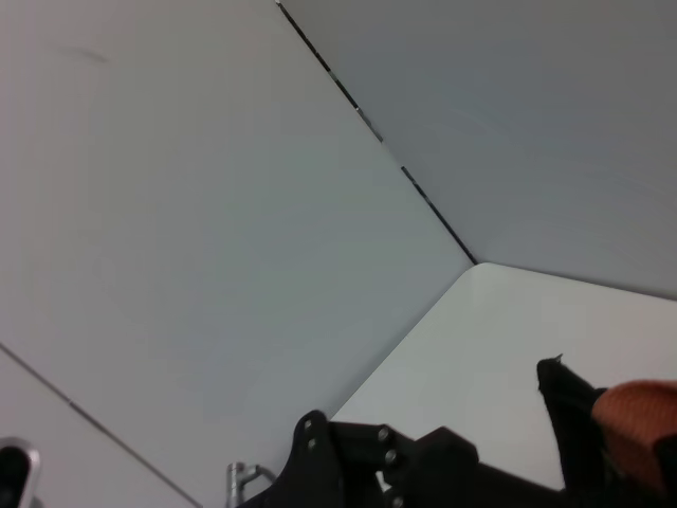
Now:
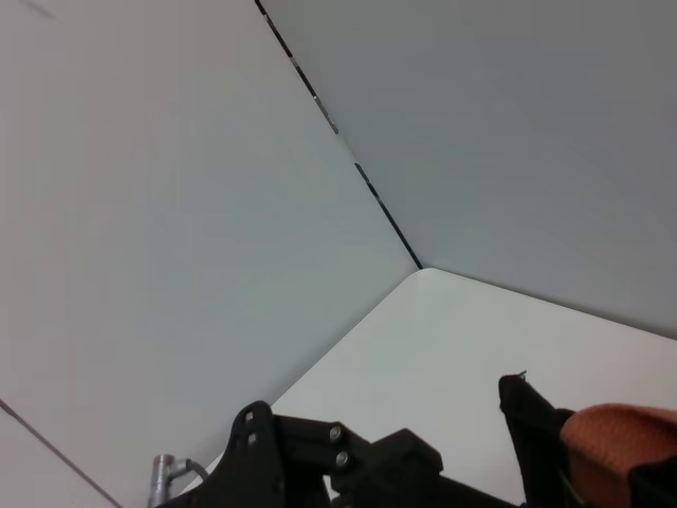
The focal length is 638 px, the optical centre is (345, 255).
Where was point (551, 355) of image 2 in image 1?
[610, 339]
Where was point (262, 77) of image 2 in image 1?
[304, 94]
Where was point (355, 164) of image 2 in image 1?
[401, 168]
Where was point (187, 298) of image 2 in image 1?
[251, 311]
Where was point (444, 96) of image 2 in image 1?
[478, 95]
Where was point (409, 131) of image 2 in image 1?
[449, 131]
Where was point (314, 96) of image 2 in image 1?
[356, 108]
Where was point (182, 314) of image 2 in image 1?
[248, 326]
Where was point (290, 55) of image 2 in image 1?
[328, 69]
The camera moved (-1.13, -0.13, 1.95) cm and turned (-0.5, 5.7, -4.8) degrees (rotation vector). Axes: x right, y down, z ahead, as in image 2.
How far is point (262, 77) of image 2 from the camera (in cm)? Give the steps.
Same point in image 1: (304, 94)
Lens distortion: small
Without the rotation = (304, 94) rotated by (0.5, -5.7, 4.8) degrees = (254, 81)
Parallax in x = 254 - 262 = -8 px, too small to triangulate
Depth ~ 62.7 cm
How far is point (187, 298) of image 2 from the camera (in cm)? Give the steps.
Same point in image 1: (251, 311)
Lens distortion: small
Without the rotation = (251, 311) rotated by (0.5, -5.7, 4.8) degrees = (181, 296)
Parallax in x = 181 - 187 = -6 px, too small to triangulate
Depth ~ 63.0 cm
